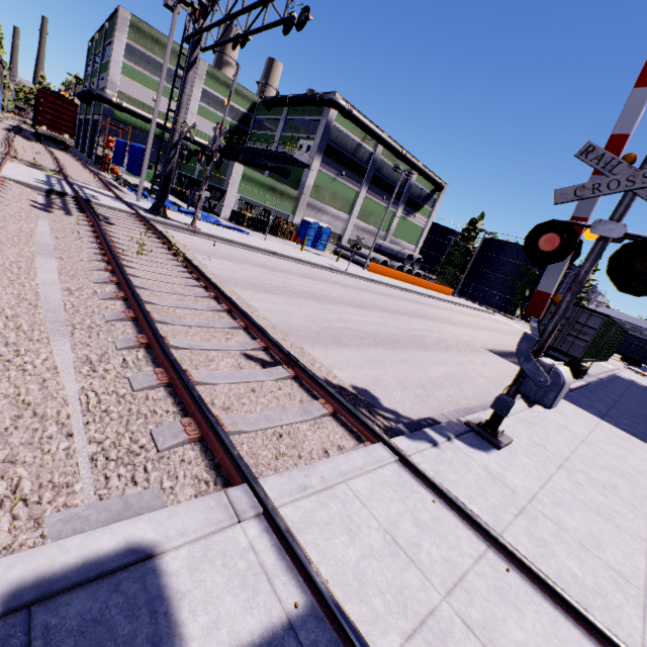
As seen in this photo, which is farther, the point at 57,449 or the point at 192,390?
the point at 192,390

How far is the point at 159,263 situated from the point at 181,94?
35.4 ft

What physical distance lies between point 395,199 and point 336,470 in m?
45.6

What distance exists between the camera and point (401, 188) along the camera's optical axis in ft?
144

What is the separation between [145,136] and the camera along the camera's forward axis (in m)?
37.4

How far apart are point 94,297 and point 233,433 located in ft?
13.5

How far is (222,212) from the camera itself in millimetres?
30438

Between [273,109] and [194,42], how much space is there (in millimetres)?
29585

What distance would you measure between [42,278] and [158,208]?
12.0 meters

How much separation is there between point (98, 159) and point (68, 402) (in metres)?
41.9

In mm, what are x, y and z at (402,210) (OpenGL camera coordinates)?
(11269, 16006, -45938)

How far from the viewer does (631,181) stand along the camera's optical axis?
471 centimetres

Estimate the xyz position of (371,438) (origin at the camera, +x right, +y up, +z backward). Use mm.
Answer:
(667, -1593, -4492)

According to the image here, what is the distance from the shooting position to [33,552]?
193 centimetres

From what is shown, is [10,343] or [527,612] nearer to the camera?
[527,612]

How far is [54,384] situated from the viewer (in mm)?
3607

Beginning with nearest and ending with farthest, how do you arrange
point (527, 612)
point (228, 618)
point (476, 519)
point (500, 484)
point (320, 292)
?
point (228, 618), point (527, 612), point (476, 519), point (500, 484), point (320, 292)

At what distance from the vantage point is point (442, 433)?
210 inches

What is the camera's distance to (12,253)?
6.35 m

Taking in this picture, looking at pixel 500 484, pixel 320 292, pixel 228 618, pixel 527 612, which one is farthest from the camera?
pixel 320 292

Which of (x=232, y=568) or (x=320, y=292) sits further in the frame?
(x=320, y=292)

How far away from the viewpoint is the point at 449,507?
3.70m

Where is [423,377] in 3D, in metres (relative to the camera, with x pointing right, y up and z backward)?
(2.65, -1.44, -8.59)
